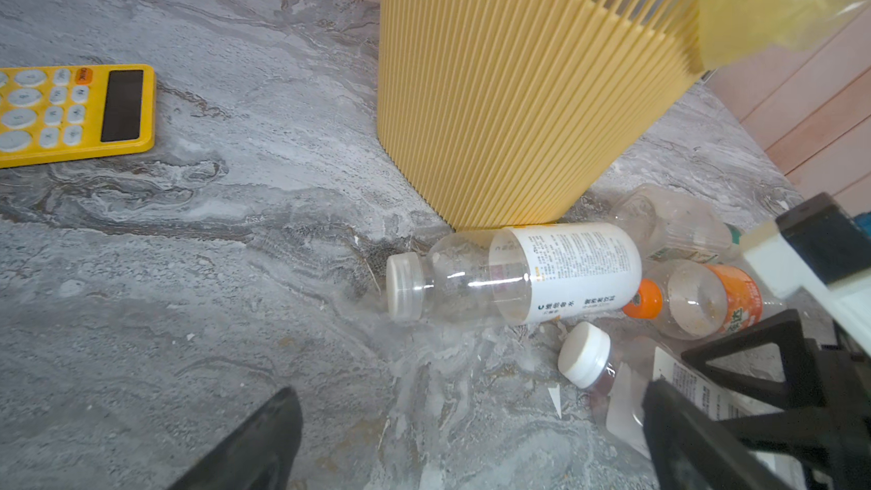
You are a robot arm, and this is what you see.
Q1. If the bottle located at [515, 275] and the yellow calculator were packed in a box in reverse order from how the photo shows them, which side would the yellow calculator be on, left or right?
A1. right

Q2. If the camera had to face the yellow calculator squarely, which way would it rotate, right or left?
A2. left

